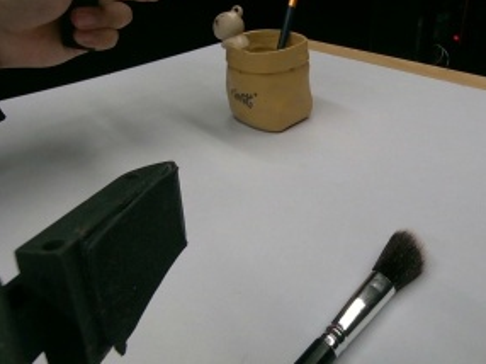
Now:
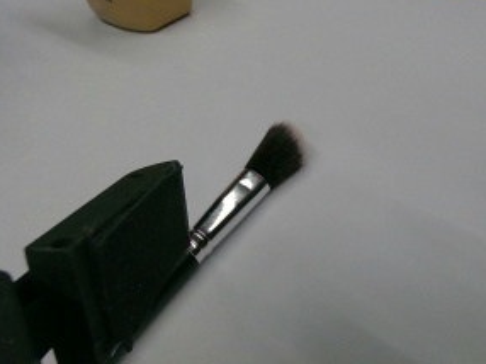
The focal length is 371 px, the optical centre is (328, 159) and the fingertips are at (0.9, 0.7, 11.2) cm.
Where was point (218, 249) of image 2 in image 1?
[352, 345]
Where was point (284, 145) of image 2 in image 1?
[409, 251]
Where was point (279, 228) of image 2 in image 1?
[405, 333]
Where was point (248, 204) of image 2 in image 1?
[377, 305]
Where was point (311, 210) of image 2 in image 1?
[434, 318]
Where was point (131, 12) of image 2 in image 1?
[265, 116]
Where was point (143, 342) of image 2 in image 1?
out of view
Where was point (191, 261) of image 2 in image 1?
[330, 354]
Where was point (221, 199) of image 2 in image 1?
[354, 299]
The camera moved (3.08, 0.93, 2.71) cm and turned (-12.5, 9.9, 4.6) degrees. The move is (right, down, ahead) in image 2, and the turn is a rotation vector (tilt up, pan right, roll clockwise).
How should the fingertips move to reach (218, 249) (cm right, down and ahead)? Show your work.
Match in image 1: (352, 345)
Lens distortion: small
With the camera's turn undone = (352, 345) rotated by (12.5, -9.9, -4.6) degrees = (299, 253)
Disparity in x = 299 - 218 = 81 px
Pixels from centre = 299 - 328 = -29 px
Depth = (focal length * move right - pixels from centre * move ahead) / disparity = (371 * 3.08 - (-29) * 2.71) / 81 = (1142.68 - (-78.59)) / 81 = 1221.27 / 81 = 15.1 cm
Right of the camera = (x - centre x) * depth / focal length = (218 - 328) * 15.1 / 371 = -4.5 cm
Down from the camera = (y - centre y) * depth / focal length = (249 - 159) * 15.1 / 371 = 3.7 cm
Offset = (right, down, depth) - fingertips = (-4.5, 3.7, 15.1) - (0.9, 0.7, 11.2) = (-5.4, 3.0, 3.9) cm
Between the fingers? no
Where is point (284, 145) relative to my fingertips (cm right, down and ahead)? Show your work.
Match in image 1: (409, 251)
Lens distortion: small
With the camera's turn undone = (409, 251) rotated by (12.5, -9.9, -4.6) degrees = (346, 163)
Disparity in x = 346 - 284 = 62 px
Pixels from centre = 346 - 328 = 18 px
Depth = (focal length * move right - pixels from centre * move ahead) / disparity = (371 * 3.08 - 18 * 2.71) / 62 = (1142.68 - 48.78) / 62 = 1093.9 / 62 = 17.6 cm
Right of the camera = (x - centre x) * depth / focal length = (284 - 328) * 17.6 / 371 = -2.1 cm
Down from the camera = (y - centre y) * depth / focal length = (145 - 159) * 17.6 / 371 = -0.7 cm
Offset = (right, down, depth) - fingertips = (-2.1, -0.7, 17.6) - (0.9, 0.7, 11.2) = (-3.0, -1.4, 6.4) cm
Between the fingers? no
